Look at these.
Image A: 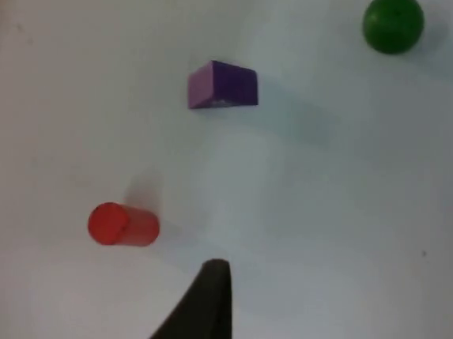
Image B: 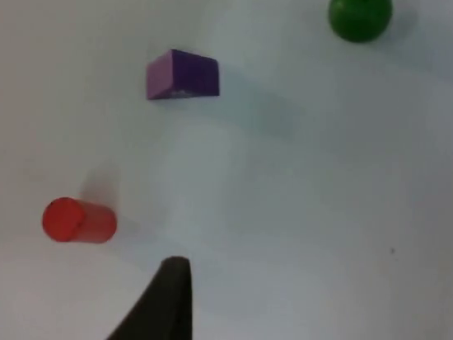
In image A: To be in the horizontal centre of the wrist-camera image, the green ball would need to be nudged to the left.
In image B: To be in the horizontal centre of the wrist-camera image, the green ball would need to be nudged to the left.
